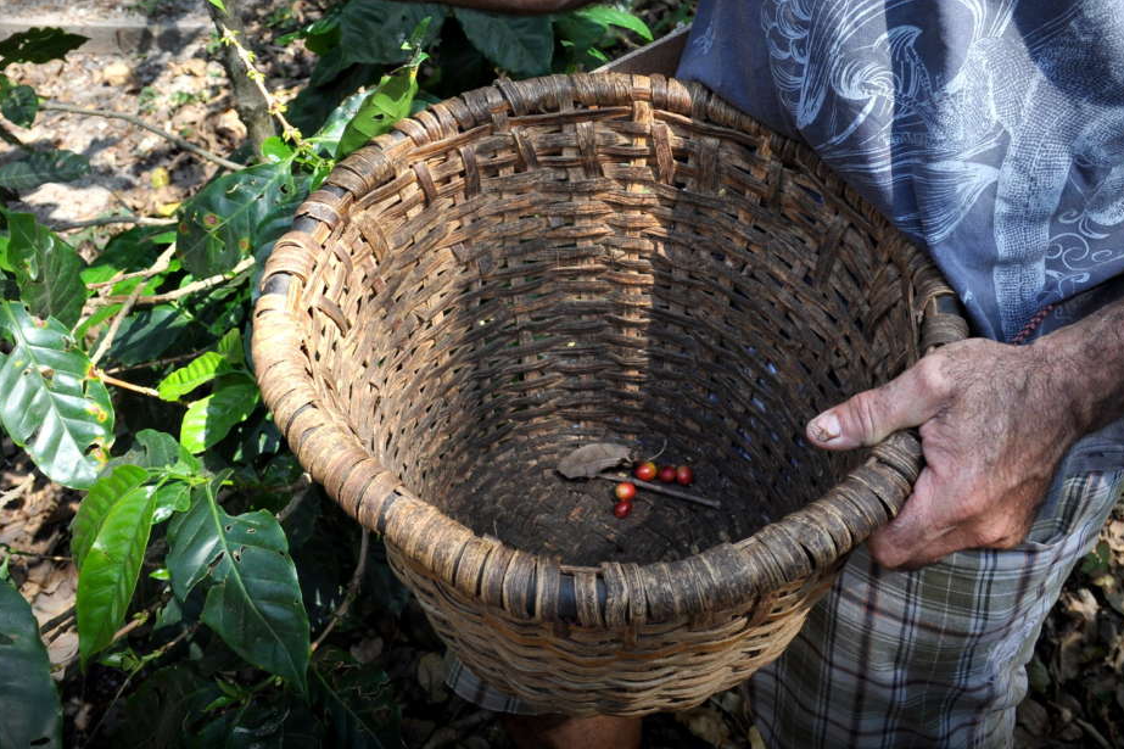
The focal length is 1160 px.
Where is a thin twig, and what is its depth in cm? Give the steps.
Position in the image: (147, 128)
Edge pixels: (45, 100), (241, 166)
Size in pixels = sqrt((241 - 45)^2 + (166 - 100)^2) = 207 px
Real size ≈ 16.9 cm
Depth = focal length * real size / size in pixels = 1160 * 16.9 / 207 = 94.7 cm
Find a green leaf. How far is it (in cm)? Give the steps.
Position in the image: (244, 583)
Edge pixels: (193, 504), (307, 688)
Size in pixels = sqrt((307 - 193)^2 + (688 - 504)^2) = 216 px
Real size ≈ 11.3 cm
Depth = focal length * real size / size in pixels = 1160 * 11.3 / 216 = 60.7 cm
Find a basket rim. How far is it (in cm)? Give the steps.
Position in the image: (505, 562)
Edge pixels: (269, 258), (853, 543)
Size in pixels = sqrt((853 - 269)^2 + (543 - 258)^2) = 650 px
Real size ≈ 30.1 cm
Depth = focal length * real size / size in pixels = 1160 * 30.1 / 650 = 53.7 cm
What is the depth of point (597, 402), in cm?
90.3
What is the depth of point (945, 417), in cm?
55.0
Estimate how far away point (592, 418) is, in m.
0.91
